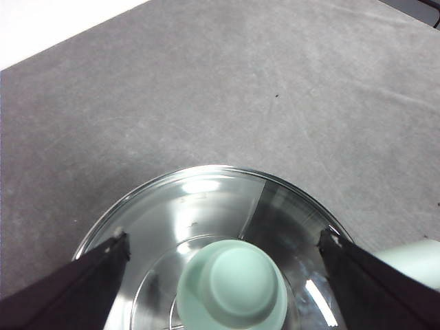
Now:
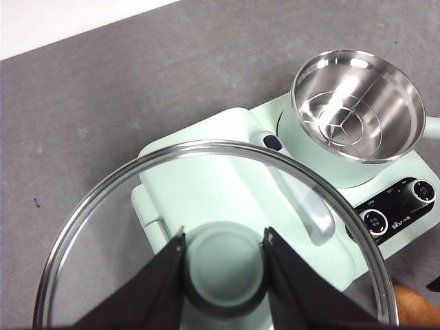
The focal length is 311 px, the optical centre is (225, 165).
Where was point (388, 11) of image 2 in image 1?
[256, 56]
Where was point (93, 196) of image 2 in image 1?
moved
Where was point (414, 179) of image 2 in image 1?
out of view
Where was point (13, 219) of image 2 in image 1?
out of view
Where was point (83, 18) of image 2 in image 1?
out of view
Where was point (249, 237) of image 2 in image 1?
moved
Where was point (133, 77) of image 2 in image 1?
out of view
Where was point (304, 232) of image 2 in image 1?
out of view
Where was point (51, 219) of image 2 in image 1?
out of view
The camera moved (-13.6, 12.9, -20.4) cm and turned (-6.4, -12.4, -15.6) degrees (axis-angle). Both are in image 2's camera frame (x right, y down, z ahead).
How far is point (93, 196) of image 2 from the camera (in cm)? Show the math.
Match in image 1: it moved, so can't triangulate
Depth by eye ≈ 15.0 cm
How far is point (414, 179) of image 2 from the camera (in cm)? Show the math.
Match in image 1: out of view, so can't triangulate
Depth by eye ≈ 41.6 cm
